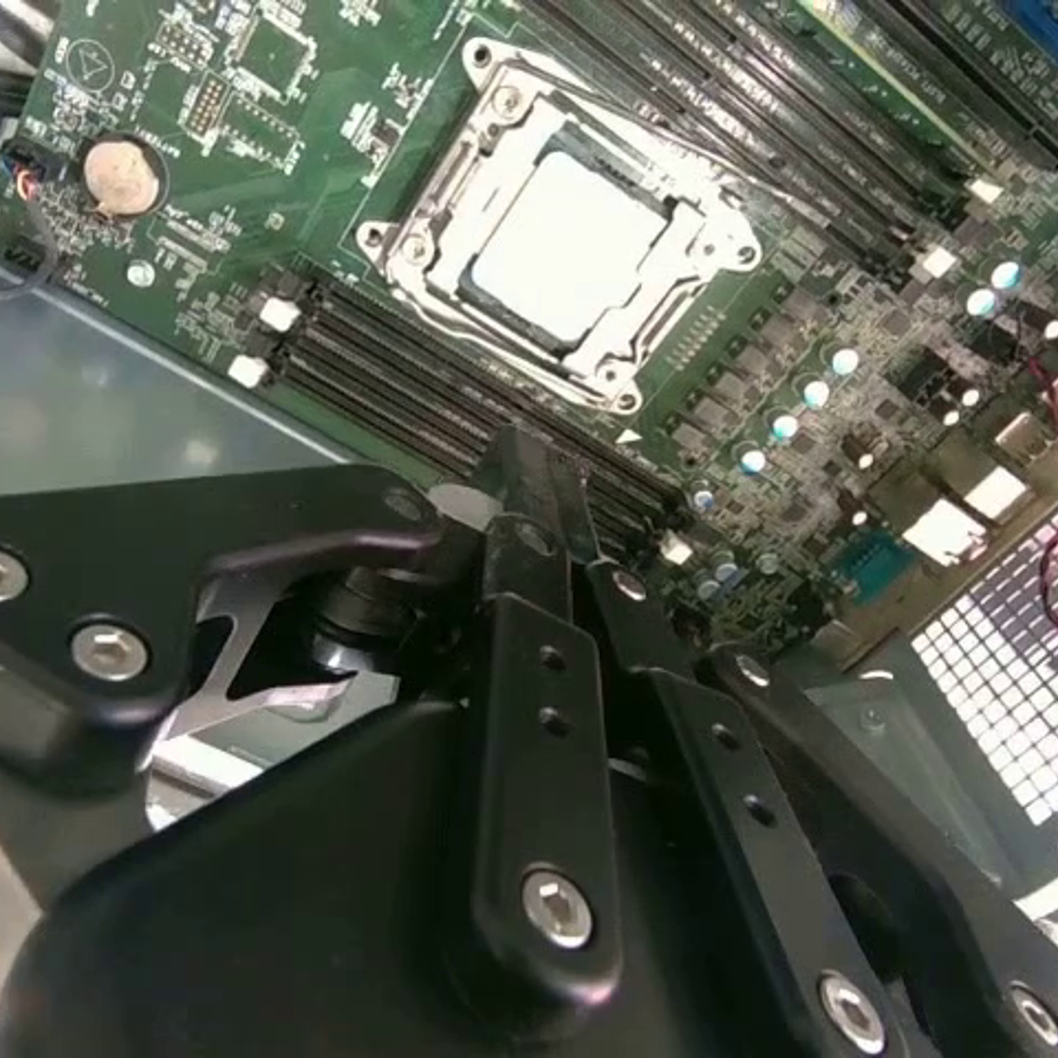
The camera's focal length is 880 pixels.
Could you tell me the width of the cpu at (569, 241) in cm?
=> roughly 4.2 cm
Calculate the distance from the cpu at (569, 241) to the green board at (239, 122). [cm]
=> roughly 9.7 cm
